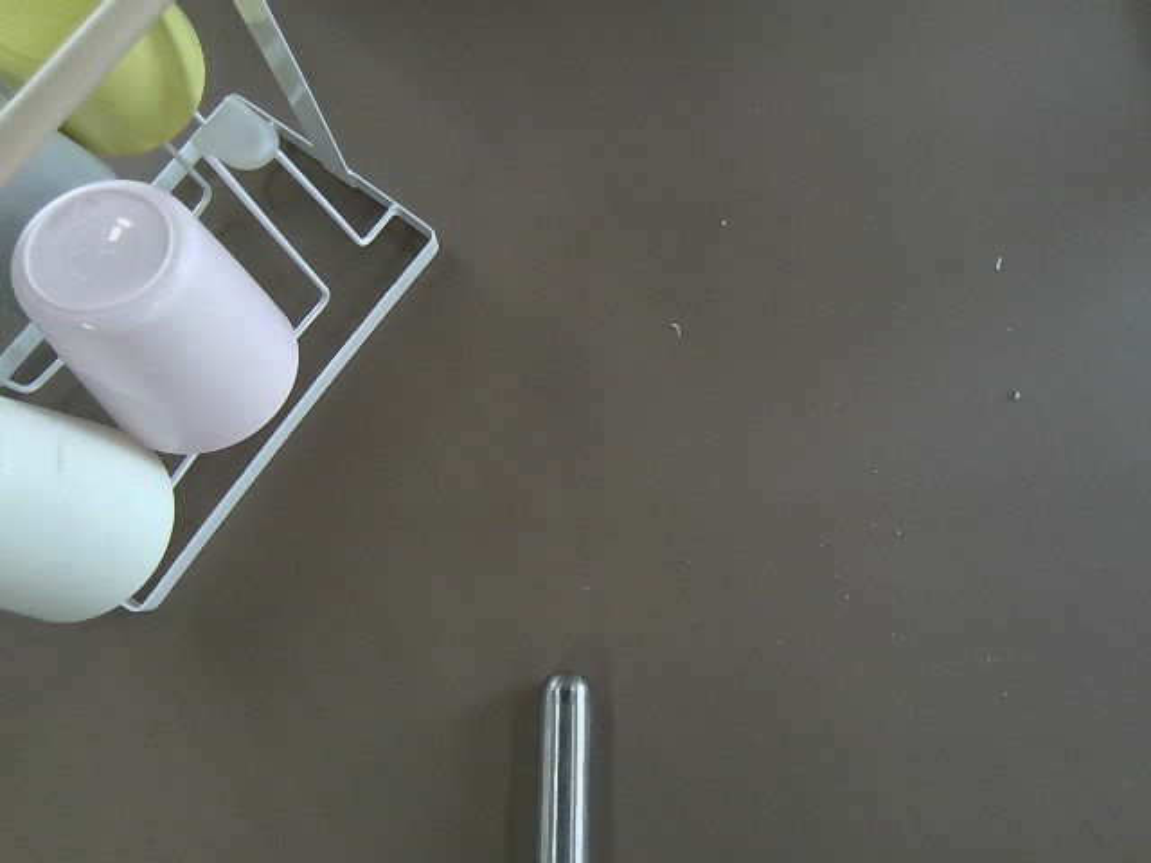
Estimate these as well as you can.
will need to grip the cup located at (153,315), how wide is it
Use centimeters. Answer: 6.3 centimeters
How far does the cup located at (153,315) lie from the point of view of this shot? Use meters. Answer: 0.259 meters
